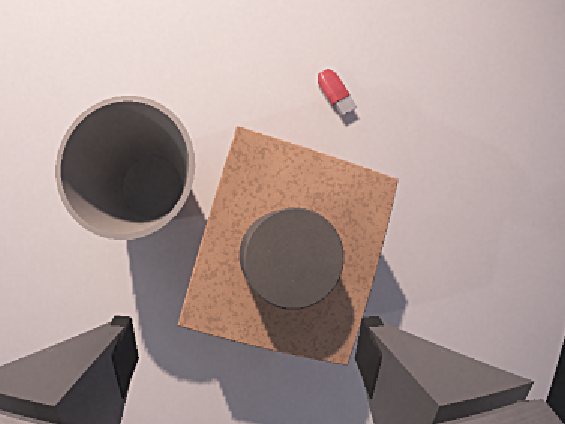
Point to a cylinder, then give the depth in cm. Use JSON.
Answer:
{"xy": [291, 258], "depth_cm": 16.6}

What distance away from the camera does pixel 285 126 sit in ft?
0.95

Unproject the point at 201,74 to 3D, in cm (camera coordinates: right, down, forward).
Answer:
(-6.3, -10.9, 27.8)

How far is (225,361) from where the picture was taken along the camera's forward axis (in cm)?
27.1

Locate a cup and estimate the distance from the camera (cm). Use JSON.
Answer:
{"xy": [125, 167], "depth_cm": 25.2}

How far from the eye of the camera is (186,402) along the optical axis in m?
0.26

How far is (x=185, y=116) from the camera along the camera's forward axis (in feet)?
0.90

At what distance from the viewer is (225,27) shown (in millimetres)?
284

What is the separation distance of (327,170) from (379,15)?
0.669ft

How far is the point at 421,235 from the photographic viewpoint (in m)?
0.30

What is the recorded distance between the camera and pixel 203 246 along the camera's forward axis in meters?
0.19

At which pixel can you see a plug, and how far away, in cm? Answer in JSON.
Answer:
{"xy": [336, 92], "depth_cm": 28.6}

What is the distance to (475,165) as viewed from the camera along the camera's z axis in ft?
1.05

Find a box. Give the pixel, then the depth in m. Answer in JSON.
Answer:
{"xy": [269, 188], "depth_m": 0.197}

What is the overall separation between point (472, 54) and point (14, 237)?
45.4 cm

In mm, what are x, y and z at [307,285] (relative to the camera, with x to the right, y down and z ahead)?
(12, 33, 167)
